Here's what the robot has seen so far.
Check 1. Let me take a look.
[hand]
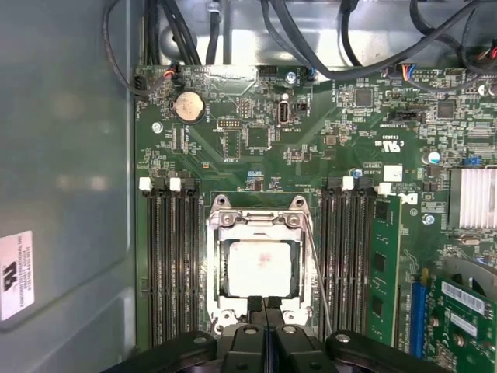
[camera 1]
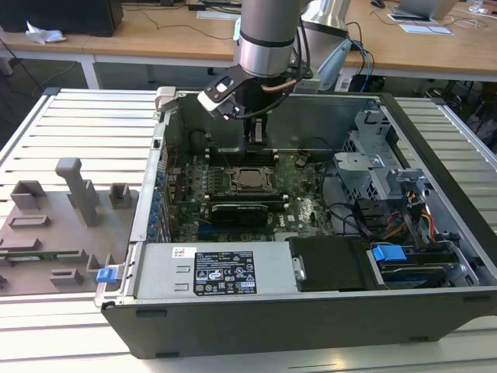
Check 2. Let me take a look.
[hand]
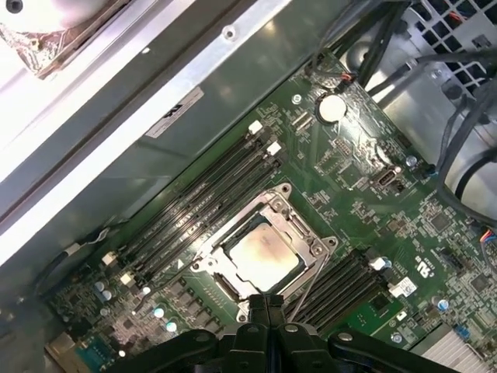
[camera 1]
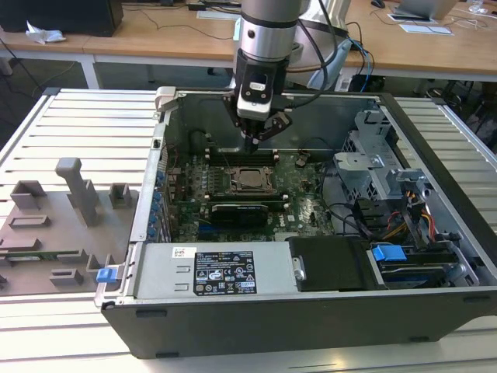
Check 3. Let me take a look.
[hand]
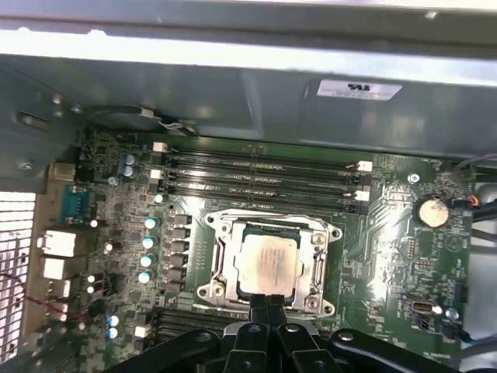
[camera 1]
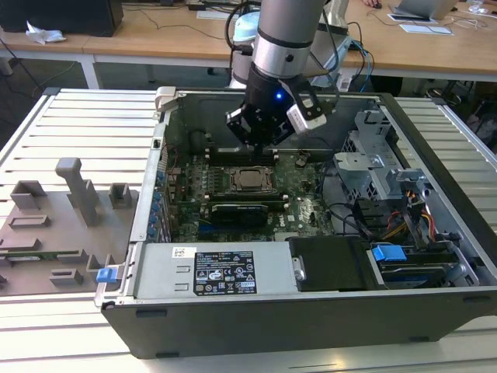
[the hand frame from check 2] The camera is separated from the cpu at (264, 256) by 23.6 cm.
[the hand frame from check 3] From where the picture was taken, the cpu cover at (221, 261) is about 22.9 cm away.
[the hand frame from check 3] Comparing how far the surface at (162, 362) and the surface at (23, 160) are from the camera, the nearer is the surface at (162, 362).
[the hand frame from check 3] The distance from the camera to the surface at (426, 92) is 11.6 cm.
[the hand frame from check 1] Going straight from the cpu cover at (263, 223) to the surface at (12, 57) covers 16.0 cm.
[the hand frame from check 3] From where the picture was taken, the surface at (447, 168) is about 22.3 cm away.
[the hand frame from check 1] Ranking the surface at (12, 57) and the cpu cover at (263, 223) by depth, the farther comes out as the cpu cover at (263, 223).
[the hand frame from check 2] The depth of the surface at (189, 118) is 15.4 cm.
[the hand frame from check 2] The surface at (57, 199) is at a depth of 9.5 cm.
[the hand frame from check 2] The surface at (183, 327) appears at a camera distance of 24.8 cm.
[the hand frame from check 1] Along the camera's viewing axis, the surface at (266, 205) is 22.1 cm out.
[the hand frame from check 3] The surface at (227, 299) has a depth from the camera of 23.0 cm.
